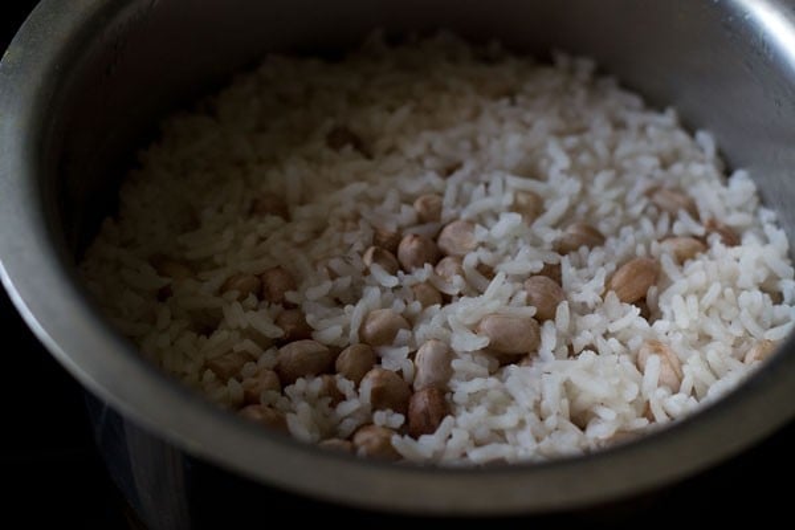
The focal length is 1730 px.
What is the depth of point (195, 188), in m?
0.418
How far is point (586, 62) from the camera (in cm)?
45.5
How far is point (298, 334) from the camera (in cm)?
38.4
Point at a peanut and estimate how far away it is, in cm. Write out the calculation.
Location: (510, 334)
Opposite edges: (477, 326), (539, 341)
Apparent size = √((539 - 477)² + (341 - 326)²) = 64 px
Real size ≈ 1.4 cm
Distance from the camera = focal length × real size / apparent size = 1730 × 1.4 / 64 = 37.8 cm
